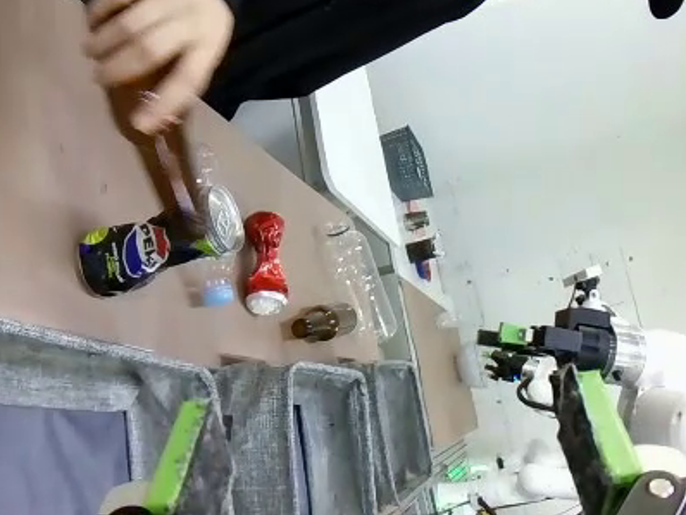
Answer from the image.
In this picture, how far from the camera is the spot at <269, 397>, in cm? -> 54.1 cm
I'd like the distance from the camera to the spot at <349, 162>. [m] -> 1.456 m
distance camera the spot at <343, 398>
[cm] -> 80.3 cm
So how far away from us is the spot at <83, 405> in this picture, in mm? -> 431 mm
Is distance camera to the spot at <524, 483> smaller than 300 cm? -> yes
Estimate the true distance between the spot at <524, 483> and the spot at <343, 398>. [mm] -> 1377 mm
